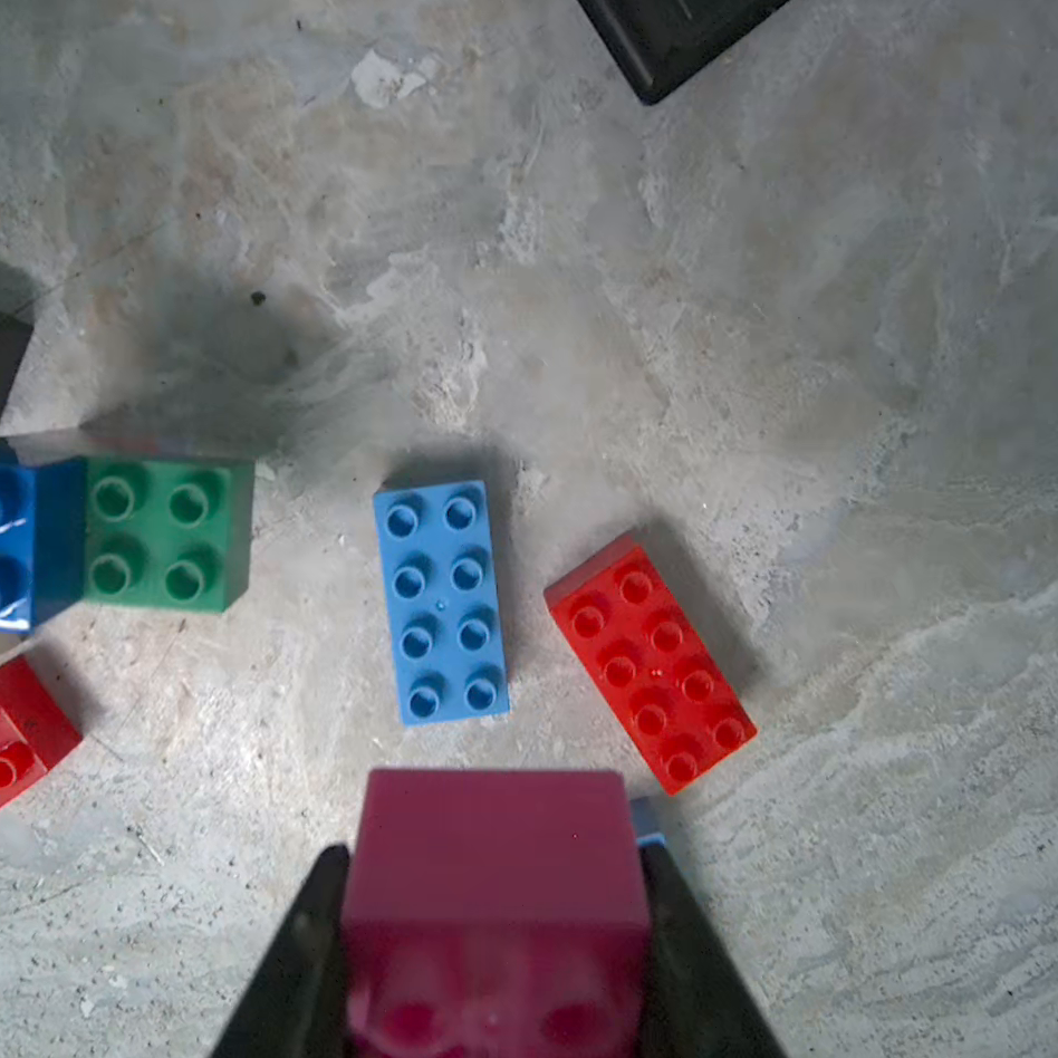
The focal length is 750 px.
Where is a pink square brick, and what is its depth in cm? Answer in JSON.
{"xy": [497, 903], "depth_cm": 7.6}
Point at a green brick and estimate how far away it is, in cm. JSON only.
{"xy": [169, 512], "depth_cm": 16.4}
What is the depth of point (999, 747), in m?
0.240
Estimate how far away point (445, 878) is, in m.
0.078
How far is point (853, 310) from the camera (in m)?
0.229
